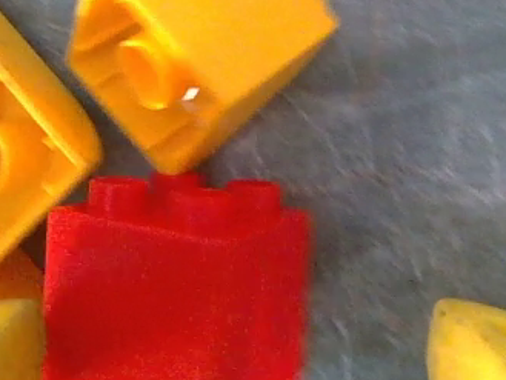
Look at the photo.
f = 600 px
> How far are the fingers' ends from the yellow wedge seen at x=200, y=31 in cm? Roughly is fine. Say it as you would aloud.
Five centimetres
> What lateral offset separates the red lego seen at x=169, y=331 from the gripper's fingertips in cm? Roughly is fine. Say it as you would aloud.
Left one centimetre
